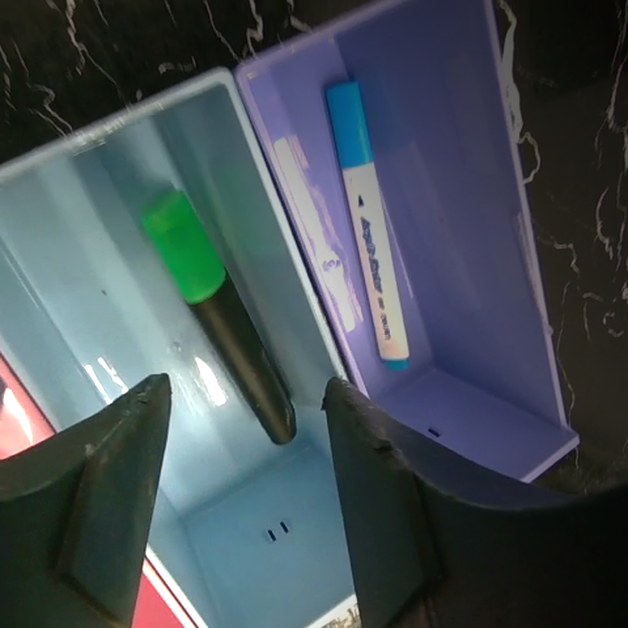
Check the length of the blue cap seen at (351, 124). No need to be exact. approximately 3 centimetres
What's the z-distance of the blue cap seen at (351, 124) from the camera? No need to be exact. approximately 19 centimetres
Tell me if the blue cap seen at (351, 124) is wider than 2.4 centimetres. no
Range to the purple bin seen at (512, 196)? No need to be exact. approximately 16 centimetres
